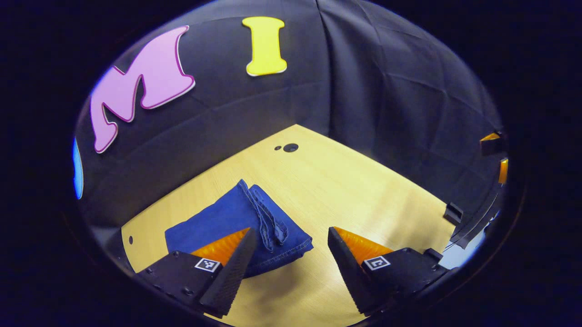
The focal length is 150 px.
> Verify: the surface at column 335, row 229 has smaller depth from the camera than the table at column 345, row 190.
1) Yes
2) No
1) Yes
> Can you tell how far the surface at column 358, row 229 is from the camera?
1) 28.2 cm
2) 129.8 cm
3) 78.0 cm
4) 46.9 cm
1) 28.2 cm
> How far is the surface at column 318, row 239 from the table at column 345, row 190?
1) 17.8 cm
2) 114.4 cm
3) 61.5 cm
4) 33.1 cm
1) 17.8 cm
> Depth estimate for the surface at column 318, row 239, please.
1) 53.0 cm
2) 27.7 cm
2) 27.7 cm
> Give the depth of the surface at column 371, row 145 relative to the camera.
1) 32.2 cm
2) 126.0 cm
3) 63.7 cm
3) 63.7 cm
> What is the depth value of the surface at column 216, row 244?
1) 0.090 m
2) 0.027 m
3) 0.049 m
1) 0.090 m
